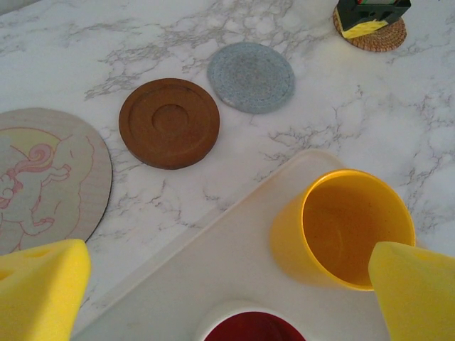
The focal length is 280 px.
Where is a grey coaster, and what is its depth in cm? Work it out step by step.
Location: (251, 77)
Endpoints: (210, 59), (291, 95)
Size in pixels = sqrt((291 - 210)**2 + (95 - 59)**2) = 89 px
Physical size ~ 11.1 cm
Depth = focal length * physical size / size in pixels = 280 * 11.1 / 89 = 34.9 cm
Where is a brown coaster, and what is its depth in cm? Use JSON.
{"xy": [169, 122], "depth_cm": 30.6}
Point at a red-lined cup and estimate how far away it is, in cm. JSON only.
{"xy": [249, 330], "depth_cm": 23.5}
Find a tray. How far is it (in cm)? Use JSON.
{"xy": [234, 235], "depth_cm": 27.0}
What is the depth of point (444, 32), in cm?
41.0
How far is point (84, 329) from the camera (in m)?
0.231
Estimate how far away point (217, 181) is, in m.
0.293
